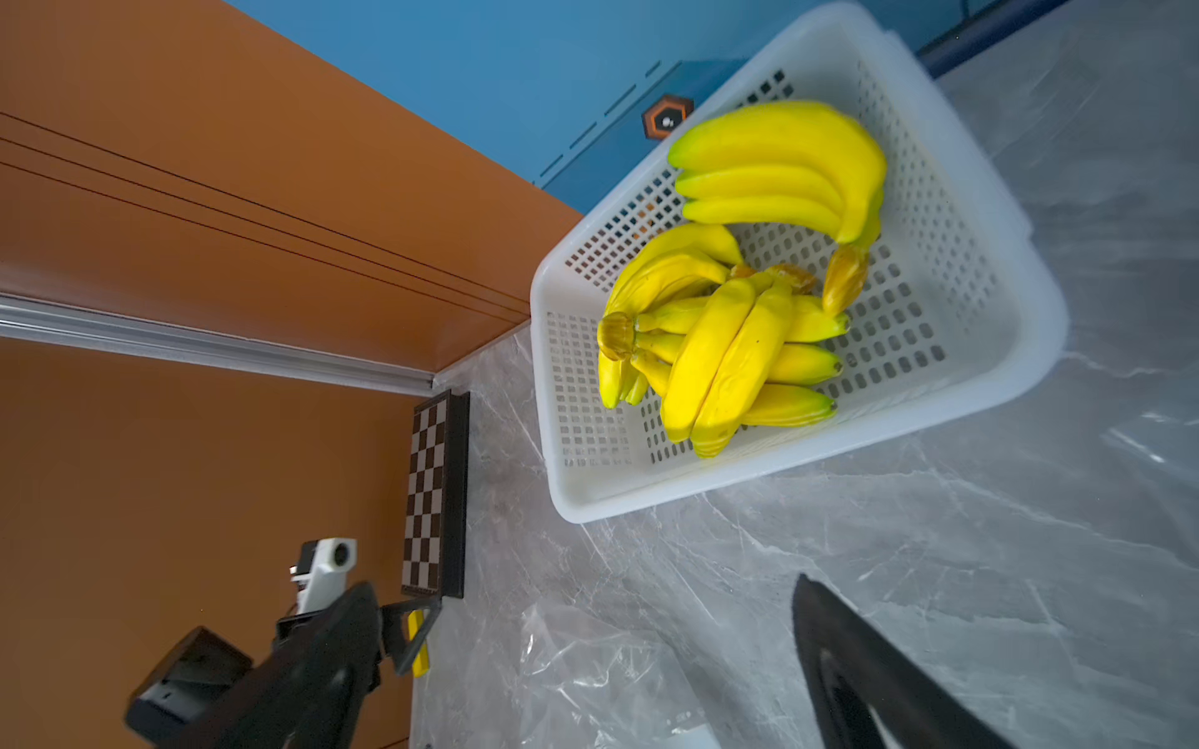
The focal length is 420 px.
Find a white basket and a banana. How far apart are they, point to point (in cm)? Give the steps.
White basket: pixel (955, 339), depth ≈ 27.7 cm
Banana: pixel (726, 310), depth ≈ 30.1 cm
Difference in the image plane ≈ 14.5 cm
Depth difference = 30.1 - 27.7 = 2.4 cm
Distance = √(difference in the image plane² + depth difference²) = √(14.5² + 2.4²) = 14.7 cm
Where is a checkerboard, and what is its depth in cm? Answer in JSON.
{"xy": [434, 523], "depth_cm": 69.9}
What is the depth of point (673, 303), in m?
0.379
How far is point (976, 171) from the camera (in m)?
0.205
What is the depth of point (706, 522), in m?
0.389
